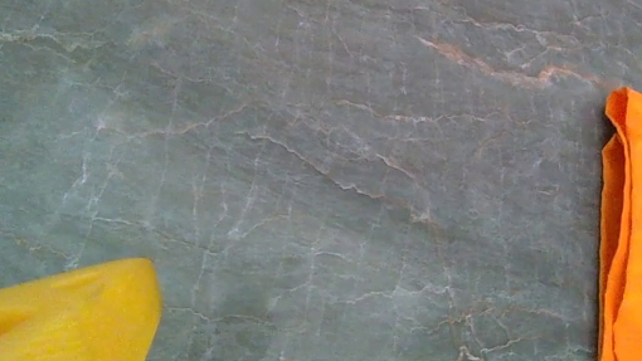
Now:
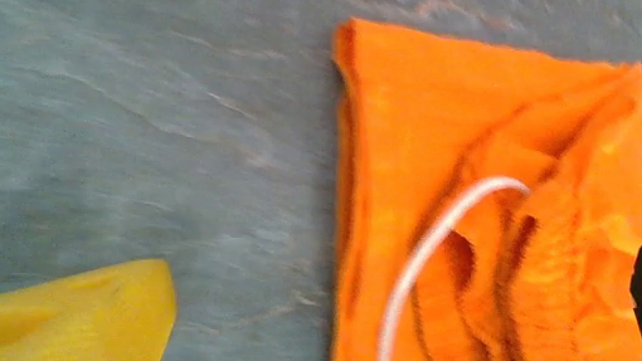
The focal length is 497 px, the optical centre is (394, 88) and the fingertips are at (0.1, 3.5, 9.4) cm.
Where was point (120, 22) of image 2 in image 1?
[305, 93]
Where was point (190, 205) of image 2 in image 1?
[368, 257]
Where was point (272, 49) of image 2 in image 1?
[423, 115]
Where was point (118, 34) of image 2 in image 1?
[304, 103]
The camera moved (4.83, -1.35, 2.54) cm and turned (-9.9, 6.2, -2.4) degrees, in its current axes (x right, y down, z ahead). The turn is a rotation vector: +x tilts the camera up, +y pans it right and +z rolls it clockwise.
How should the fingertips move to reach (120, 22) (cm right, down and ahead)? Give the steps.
Match in image 1: (305, 93)
Lens distortion: small
With the camera's turn undone = (305, 93) rotated by (9.9, -6.2, 2.4) degrees = (248, 0)
Shift in x = 248 - 120 = 128 px
Pixels from centre = 248 - 394 = -146 px
Depth = (focal length * move right - pixels from centre * move ahead) / shift = (497 * 4.83 - (-146) * 2.54) / 128 = (2400.51 - (-370.84)) / 128 = 2771.35 / 128 = 21.7 cm
Right of the camera = (x - centre x) * depth / focal length = (120 - 394) * 21.7 / 497 = -12.0 cm
Down from the camera = (y - centre y) * depth / focal length = (22 - 88) * 21.7 / 497 = -2.9 cm
Offset = (right, down, depth) - fingertips = (-12.0, -2.9, 21.7) - (0.1, 3.5, 9.4) = (-12.1, -6.4, 12.3) cm
Between the fingers? no
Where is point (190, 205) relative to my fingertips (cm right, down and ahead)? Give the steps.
Match in image 1: (368, 257)
Lens distortion: small
With the camera's turn undone = (368, 257) rotated by (9.9, -6.2, 2.4) degrees = (311, 165)
Shift in x = 311 - 190 = 121 px
Pixels from centre = 311 - 394 = -83 px
Depth = (focal length * move right - pixels from centre * move ahead) / shift = (497 * 4.83 - (-83) * 2.54) / 121 = (2400.51 - (-210.82)) / 121 = 2611.33 / 121 = 21.6 cm
Right of the camera = (x - centre x) * depth / focal length = (190 - 394) * 21.6 / 497 = -8.9 cm
Down from the camera = (y - centre y) * depth / focal length = (205 - 88) * 21.6 / 497 = 5.1 cm
Offset = (right, down, depth) - fingertips = (-8.9, 5.1, 21.6) - (0.1, 3.5, 9.4) = (-9.0, 1.6, 12.2) cm
Between the fingers? no
